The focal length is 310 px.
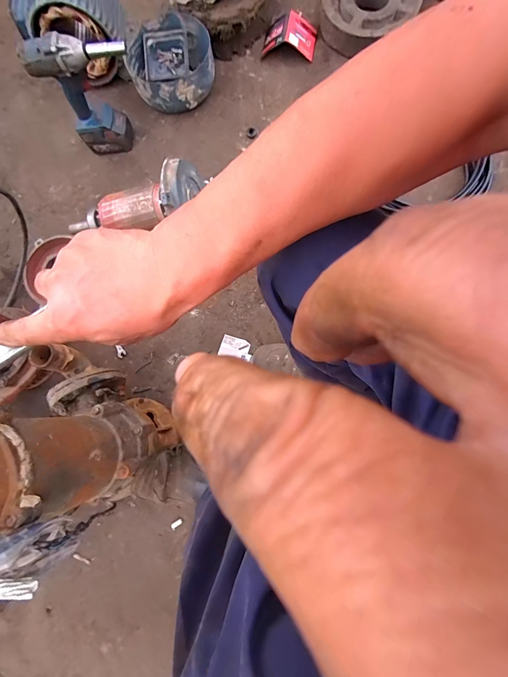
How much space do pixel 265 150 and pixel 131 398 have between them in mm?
634

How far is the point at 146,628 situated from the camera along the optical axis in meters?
0.620

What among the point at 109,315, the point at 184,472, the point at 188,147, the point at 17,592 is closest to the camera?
the point at 109,315

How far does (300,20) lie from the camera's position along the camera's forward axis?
81.1 centimetres

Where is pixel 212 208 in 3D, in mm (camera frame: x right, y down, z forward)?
(-26, -83, 196)

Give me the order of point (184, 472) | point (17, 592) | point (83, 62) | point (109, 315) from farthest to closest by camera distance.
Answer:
point (83, 62), point (184, 472), point (17, 592), point (109, 315)

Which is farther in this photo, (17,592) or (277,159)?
(17,592)

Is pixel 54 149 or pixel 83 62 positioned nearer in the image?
pixel 83 62

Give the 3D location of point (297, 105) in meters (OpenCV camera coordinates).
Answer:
(0.026, -0.140, 0.185)

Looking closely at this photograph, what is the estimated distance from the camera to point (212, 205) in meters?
0.197

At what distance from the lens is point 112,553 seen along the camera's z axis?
65.1 cm

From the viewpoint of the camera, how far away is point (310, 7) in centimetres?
89.7

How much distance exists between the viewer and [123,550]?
64.9 cm

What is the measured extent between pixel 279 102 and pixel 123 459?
914 mm

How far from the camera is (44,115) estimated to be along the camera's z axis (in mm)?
864

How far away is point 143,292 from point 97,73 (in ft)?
3.167

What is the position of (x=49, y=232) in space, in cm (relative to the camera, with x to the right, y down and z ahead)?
(-53.4, -27.7, 80.5)

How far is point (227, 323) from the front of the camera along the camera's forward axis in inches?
28.50

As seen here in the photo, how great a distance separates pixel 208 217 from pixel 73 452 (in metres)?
0.350

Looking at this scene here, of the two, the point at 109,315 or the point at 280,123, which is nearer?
the point at 280,123

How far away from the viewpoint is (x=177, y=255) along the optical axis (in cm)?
20.4

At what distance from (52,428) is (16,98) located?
40.29 inches

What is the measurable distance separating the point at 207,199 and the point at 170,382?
572 millimetres
